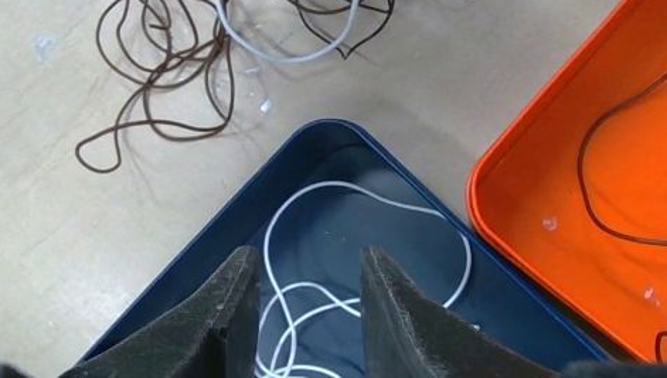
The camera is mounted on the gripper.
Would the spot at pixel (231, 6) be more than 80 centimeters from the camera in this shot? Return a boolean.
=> false
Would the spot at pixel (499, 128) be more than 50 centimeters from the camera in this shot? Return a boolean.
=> false
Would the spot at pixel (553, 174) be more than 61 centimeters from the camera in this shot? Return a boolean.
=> false
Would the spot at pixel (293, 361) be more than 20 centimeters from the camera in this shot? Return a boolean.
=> true
